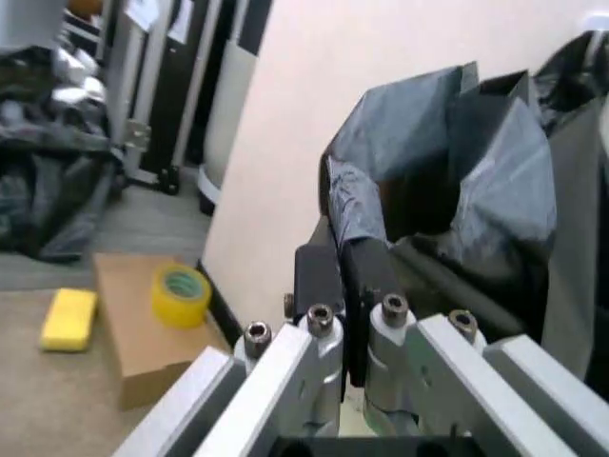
Operator: Give me the direct distance from the spot at (247, 155) to the spot at (38, 272). I need it in inches.
Robot: Around 18.8 inches, point to point.
Operator: Quick one: the spot at (166, 142) or the spot at (38, 272), which is farther out from the camera?
Robot: The spot at (166, 142) is the farther one.
Operator: Let me know the depth of the spot at (88, 188). I need it in inches.
Robot: Its depth is about 28.5 inches.
Operator: Which of the spot at (247, 155) and the spot at (70, 334) is at the greater distance from the camera?
Robot: It would be the spot at (247, 155).
